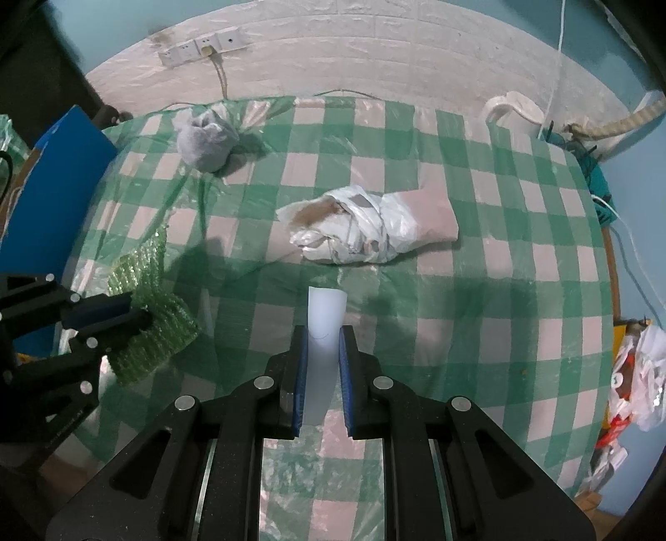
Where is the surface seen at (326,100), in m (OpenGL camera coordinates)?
(0.004, 0.169, -0.217)

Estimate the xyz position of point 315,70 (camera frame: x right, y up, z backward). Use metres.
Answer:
(-0.019, 0.597, -0.604)

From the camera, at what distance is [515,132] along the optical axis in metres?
0.190

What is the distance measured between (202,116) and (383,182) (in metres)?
0.165

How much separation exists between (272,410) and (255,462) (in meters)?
0.022

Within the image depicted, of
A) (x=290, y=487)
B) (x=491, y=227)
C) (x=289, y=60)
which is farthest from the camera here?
(x=289, y=60)

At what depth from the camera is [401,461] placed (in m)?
0.043

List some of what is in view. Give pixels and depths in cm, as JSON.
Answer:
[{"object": "white jug", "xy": [515, 112], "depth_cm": 38.6}, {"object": "white foam block", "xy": [325, 320], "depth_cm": 11.9}]

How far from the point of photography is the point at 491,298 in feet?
0.554

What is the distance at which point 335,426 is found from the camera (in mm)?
150

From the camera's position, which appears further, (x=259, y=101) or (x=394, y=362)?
(x=259, y=101)

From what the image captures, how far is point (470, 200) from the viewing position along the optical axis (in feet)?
0.635

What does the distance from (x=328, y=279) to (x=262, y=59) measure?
0.779m

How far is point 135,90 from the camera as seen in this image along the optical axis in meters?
0.650

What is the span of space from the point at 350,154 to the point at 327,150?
0.83 inches

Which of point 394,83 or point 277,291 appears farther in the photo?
point 394,83

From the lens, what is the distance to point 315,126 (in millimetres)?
218

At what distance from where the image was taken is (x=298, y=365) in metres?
0.086
